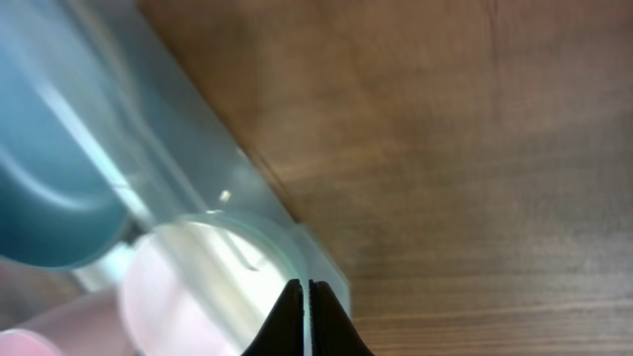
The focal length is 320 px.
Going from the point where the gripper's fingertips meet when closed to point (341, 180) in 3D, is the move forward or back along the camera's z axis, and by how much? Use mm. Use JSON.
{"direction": "forward", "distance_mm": 132}

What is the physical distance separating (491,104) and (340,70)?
3.79 inches

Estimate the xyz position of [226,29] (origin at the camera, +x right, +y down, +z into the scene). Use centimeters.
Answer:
(-6.0, -10.3, 22.2)

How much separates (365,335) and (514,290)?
11.2cm

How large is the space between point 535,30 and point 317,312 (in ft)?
0.677

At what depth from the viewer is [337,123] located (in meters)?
0.219

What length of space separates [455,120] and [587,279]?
134 mm

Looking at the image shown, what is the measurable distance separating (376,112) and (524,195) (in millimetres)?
108

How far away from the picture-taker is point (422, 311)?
0.766 feet

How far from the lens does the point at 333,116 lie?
219mm

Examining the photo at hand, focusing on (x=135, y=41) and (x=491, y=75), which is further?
(x=135, y=41)

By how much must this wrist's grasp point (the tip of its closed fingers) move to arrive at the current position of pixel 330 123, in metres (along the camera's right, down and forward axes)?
(0.012, -0.072, 0.125)

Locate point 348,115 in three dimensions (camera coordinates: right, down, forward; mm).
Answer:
(24, -42, 217)

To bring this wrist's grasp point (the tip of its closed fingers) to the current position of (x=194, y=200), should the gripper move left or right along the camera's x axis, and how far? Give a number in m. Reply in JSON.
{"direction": "left", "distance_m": 0.092}

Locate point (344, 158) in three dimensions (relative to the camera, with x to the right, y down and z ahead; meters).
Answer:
(0.022, -0.013, 0.223)

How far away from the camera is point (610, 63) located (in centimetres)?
18.0

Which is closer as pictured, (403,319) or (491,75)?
(491,75)

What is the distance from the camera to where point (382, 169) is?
21.9 centimetres

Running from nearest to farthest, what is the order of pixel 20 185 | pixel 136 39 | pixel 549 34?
pixel 549 34 < pixel 136 39 < pixel 20 185

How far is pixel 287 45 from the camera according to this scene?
21.6cm

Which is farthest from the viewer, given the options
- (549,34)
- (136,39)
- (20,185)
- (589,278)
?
(20,185)

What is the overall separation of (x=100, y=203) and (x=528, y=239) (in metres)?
0.318

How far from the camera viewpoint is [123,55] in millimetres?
238

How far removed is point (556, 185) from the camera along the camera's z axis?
19.8 cm

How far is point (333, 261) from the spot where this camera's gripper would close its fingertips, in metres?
0.149

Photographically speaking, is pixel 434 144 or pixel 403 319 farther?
pixel 403 319

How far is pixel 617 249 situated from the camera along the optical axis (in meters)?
0.198
